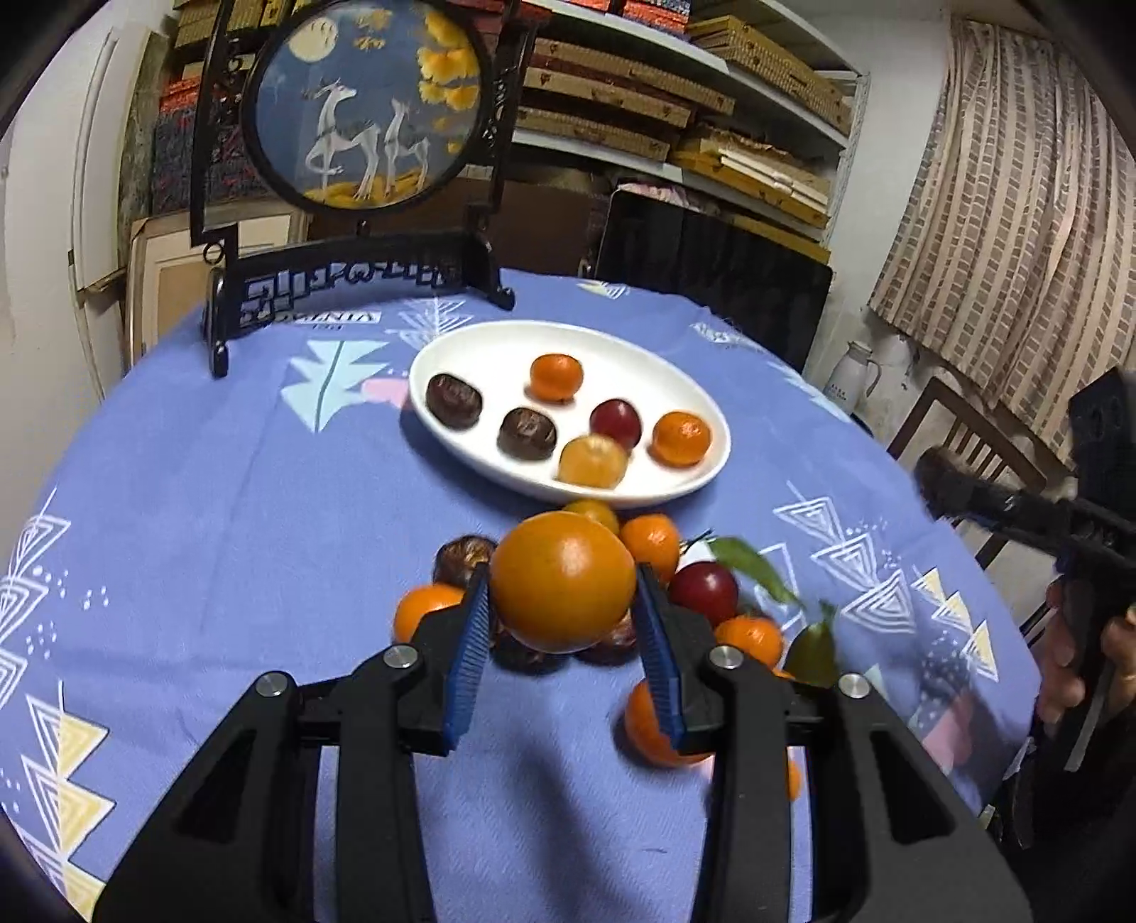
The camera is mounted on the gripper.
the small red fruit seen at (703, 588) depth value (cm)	21.0
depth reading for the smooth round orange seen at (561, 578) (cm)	9.8
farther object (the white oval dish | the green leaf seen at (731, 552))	white oval dish
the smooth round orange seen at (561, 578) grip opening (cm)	3.6
